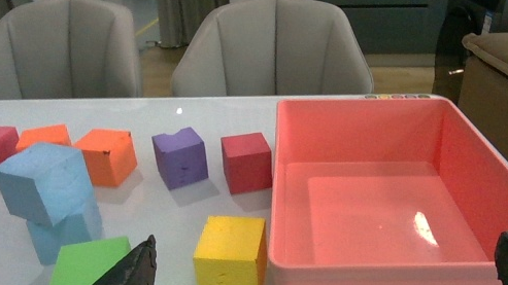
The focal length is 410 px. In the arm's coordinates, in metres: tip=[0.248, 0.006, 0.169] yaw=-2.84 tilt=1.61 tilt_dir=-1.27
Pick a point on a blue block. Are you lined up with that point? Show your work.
Blue block: at (44, 184)
Where the gripper would land if lowered straight down: below the picture
Error right in the picture: about -0.242 m
Error up in the picture: about 0.265 m
Picture right, in the arm's axes = (cos(yaw), sin(yaw)) = (cos(-2.84), sin(-2.84)) = (-0.955, -0.297)
Picture up, in the arm's axes = (-sin(yaw), cos(yaw)) = (0.297, -0.955)
Move = error right * picture right + error up * picture up = -0.242 * (-0.955, -0.297) + 0.265 * (0.297, -0.955) = (0.310, -0.181) m
Target = tip + move = (0.248, 0.006) + (0.310, -0.181) = (0.558, -0.175) m
Distance to move = sqrt(0.310^2 + (-0.181)^2) = 0.359 m
Lined up (within 0.02 m)? 0.359 >= 0.02, so no
